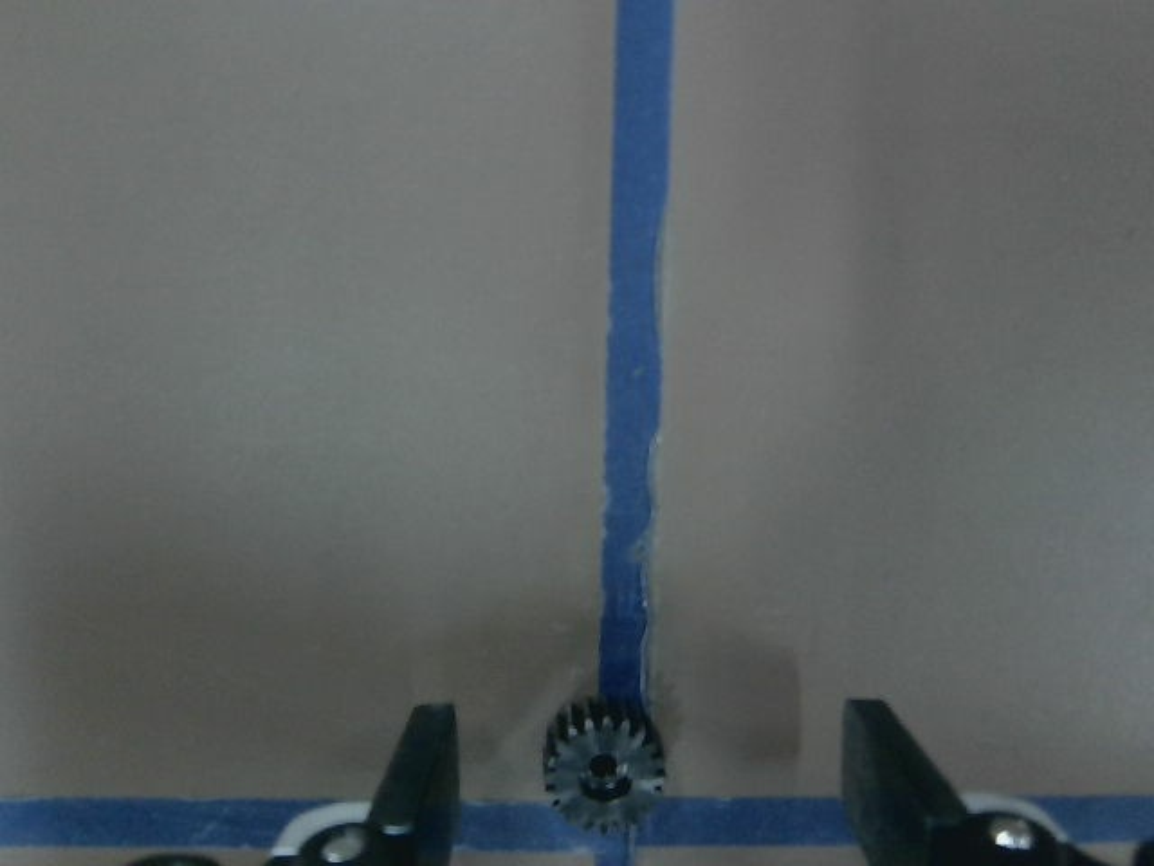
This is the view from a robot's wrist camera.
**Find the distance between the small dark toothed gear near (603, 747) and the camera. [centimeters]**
15.0cm

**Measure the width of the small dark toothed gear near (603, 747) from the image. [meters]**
0.022m

